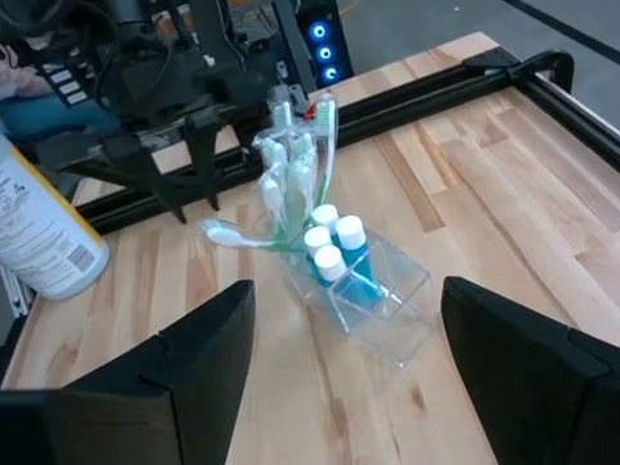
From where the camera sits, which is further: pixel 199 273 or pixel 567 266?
pixel 199 273

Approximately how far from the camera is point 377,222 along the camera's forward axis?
1.578ft

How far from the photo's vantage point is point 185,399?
65mm

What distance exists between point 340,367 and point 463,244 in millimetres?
175

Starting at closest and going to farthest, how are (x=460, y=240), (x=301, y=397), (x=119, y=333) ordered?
(x=301, y=397), (x=460, y=240), (x=119, y=333)

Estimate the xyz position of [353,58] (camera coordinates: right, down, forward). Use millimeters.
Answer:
(272, -1087, 2616)

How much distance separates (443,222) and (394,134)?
183 millimetres

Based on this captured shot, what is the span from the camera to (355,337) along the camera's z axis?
0.392m

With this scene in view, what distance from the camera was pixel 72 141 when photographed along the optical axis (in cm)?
30.1

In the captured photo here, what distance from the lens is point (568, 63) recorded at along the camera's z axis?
1.766ft

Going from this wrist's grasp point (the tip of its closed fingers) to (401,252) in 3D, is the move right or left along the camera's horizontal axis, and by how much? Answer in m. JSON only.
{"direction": "right", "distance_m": 0.080}

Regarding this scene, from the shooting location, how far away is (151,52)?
305 mm

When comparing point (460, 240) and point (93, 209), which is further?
point (93, 209)

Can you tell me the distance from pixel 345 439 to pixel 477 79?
1.628 feet

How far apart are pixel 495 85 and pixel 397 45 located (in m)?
2.244

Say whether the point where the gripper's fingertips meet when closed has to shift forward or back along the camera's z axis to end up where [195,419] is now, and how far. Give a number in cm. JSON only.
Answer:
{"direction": "back", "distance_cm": 3.9}

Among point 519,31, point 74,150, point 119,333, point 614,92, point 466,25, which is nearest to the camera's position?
point 74,150

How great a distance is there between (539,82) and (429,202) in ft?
0.771

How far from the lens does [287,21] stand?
6.103 ft

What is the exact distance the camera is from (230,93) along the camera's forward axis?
1.126ft

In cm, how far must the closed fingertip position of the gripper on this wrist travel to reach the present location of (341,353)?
29.3

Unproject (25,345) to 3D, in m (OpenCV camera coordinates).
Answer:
(-0.350, 0.139, 0.519)

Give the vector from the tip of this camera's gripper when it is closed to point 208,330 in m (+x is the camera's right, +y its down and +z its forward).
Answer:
(-0.031, 0.000, -0.032)

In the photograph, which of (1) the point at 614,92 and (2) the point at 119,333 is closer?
(2) the point at 119,333

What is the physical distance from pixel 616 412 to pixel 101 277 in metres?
0.603

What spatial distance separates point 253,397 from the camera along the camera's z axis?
38.3 centimetres

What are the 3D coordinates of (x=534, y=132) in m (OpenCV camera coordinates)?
(0.272, -0.121, 0.502)
